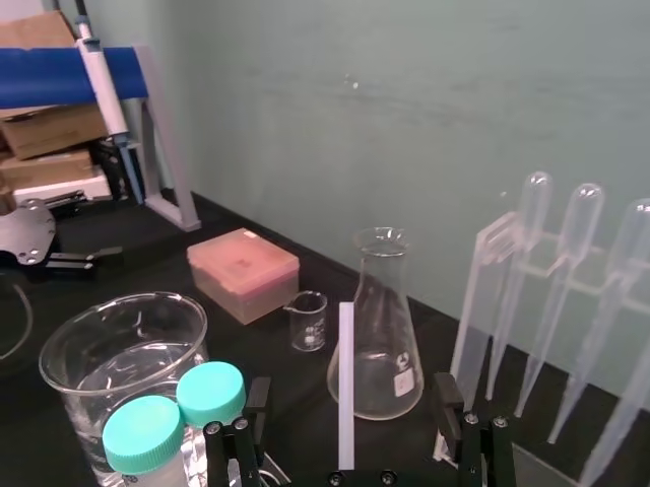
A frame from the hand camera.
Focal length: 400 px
Point column 461, row 179 is it farther from camera than the rod @ column 345, row 376? True or false?
=> True.
Need to know how much deeper point column 82, row 126 is than point column 78, row 208. [cm]
=> 119.8 cm.
Give me the depth of point column 587, row 56. [cm]
=> 49.1 cm.
Camera distance of point column 625, row 172? [cm]
=> 50.6 cm.
From the camera, how far is point column 324, row 160? [cm]
=> 90.1 cm.
